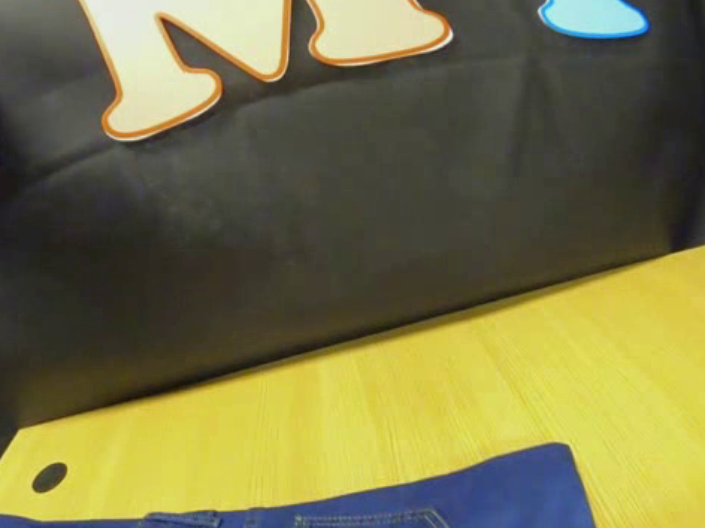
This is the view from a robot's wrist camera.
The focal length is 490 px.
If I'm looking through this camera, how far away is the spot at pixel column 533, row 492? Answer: About 26.9 centimetres.
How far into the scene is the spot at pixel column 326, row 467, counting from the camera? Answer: About 40.0 centimetres.
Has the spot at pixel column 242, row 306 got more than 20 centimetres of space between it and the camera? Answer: Yep.
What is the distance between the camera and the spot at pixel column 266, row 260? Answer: About 52.5 centimetres.
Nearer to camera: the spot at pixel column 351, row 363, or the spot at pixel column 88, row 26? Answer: The spot at pixel column 88, row 26.
